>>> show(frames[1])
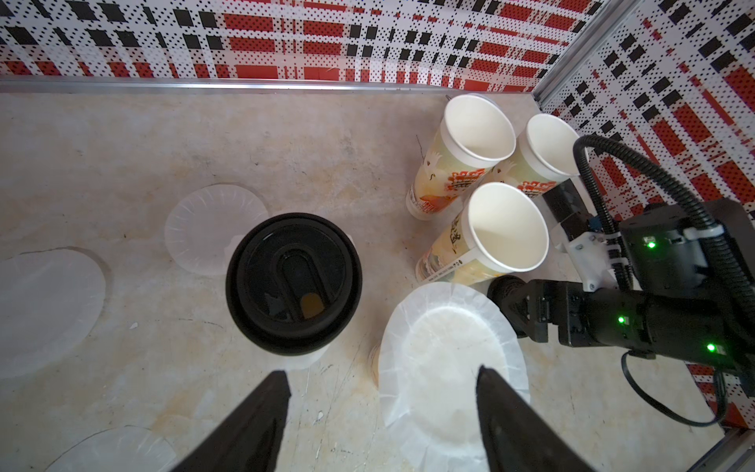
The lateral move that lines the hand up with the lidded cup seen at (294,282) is 0.056 meters to the left.
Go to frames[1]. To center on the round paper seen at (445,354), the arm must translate right.
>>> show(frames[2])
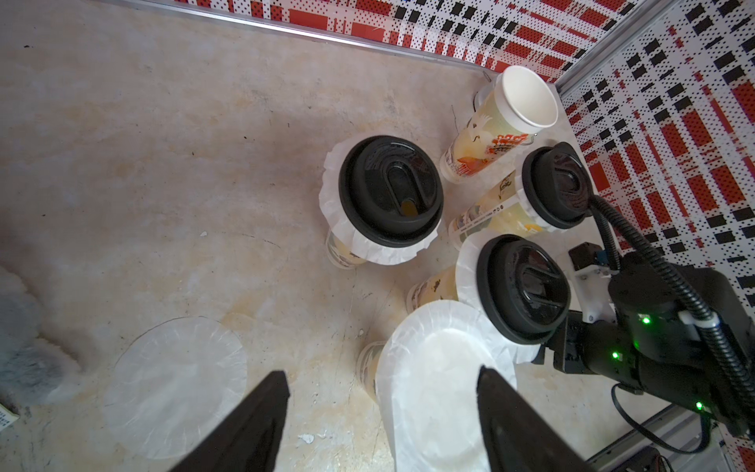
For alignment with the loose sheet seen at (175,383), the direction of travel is left.
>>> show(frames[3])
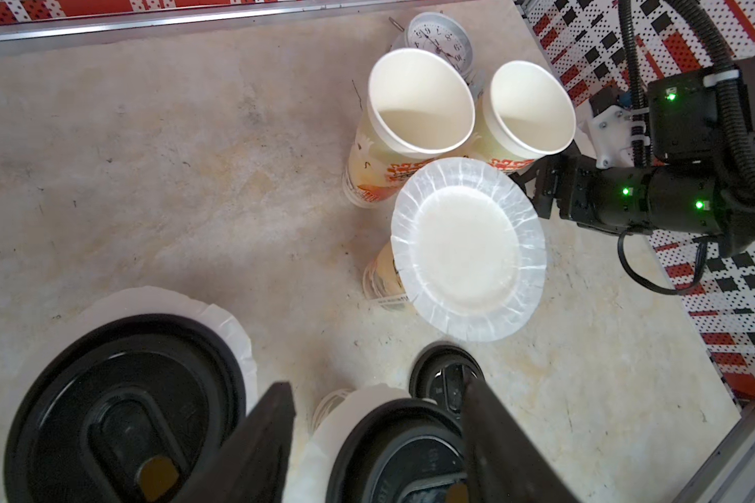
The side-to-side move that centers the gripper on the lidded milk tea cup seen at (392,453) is 0.008 meters to the right.
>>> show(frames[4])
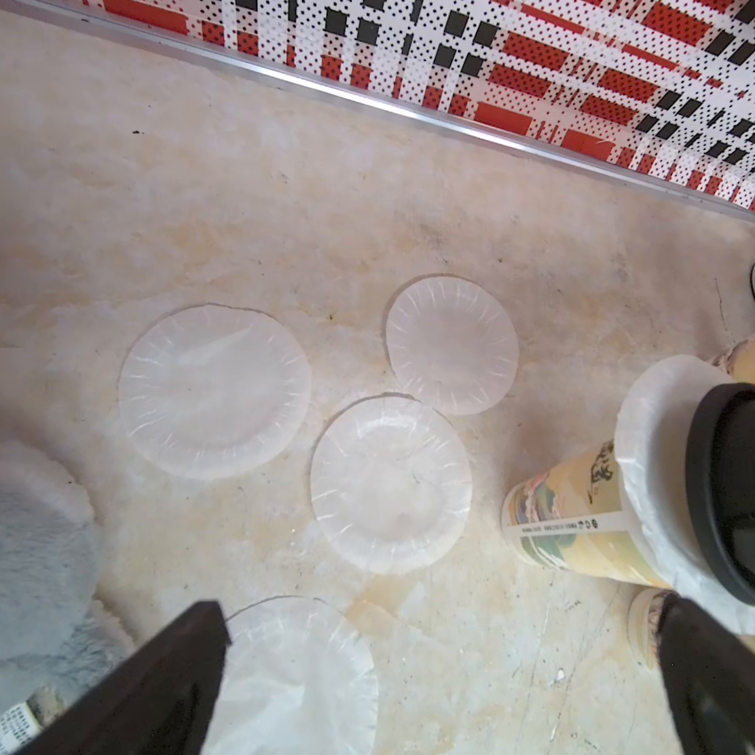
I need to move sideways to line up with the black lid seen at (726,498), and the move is 0.116 meters to the right.
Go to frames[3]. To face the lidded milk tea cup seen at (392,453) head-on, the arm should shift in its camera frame down.
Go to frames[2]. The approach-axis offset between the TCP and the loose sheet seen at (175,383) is 0.112 meters.
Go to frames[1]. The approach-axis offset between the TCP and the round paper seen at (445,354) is 0.071 meters.
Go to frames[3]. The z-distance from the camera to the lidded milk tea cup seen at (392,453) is 0.168 meters.
